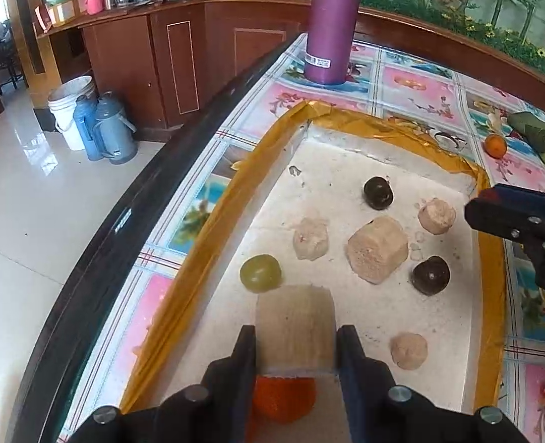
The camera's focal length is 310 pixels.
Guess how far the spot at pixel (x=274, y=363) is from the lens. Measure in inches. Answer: Maybe 3.9 inches.
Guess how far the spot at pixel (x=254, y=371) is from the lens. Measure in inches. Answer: Maybe 3.8 inches.
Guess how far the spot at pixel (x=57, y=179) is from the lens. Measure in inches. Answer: Maybe 55.0 inches.
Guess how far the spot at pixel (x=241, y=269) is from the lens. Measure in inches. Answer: Maybe 7.4 inches.
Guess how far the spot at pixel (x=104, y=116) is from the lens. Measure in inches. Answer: Maybe 48.6 inches.
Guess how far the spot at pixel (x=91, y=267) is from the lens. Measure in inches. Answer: Maybe 8.1 inches.
